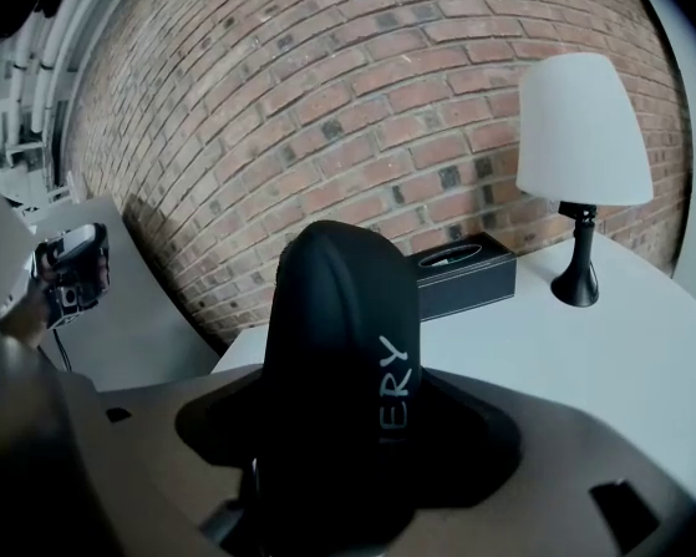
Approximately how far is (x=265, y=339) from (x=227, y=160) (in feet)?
1.747

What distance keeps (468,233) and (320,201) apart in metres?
0.345

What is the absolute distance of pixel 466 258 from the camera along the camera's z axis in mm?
311

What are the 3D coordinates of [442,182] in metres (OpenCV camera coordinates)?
(0.195, -0.197, 0.337)

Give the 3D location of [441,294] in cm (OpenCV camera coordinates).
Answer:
(16.8, 2.9, 31.7)

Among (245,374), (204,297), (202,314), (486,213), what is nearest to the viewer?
(245,374)

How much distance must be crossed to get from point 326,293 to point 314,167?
377 millimetres

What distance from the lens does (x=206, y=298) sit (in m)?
0.650

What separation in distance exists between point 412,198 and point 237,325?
30.50 inches

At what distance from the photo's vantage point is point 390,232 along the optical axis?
16.19 inches

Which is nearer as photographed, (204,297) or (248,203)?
(248,203)

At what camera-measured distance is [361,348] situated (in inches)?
3.17

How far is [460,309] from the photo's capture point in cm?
32.8

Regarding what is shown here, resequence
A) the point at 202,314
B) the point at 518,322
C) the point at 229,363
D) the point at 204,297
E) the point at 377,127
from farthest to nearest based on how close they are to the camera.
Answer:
the point at 202,314 → the point at 204,297 → the point at 229,363 → the point at 377,127 → the point at 518,322

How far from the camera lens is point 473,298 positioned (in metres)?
0.310

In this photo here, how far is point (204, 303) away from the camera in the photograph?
668mm

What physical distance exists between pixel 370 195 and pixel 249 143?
305 millimetres

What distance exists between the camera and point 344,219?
1.354 ft

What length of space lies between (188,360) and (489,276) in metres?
1.003

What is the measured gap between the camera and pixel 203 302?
2.190 ft

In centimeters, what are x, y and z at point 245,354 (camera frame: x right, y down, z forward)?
(-33.0, 24.7, 53.9)

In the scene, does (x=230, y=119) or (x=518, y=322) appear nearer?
(x=518, y=322)

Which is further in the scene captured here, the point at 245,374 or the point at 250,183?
the point at 250,183
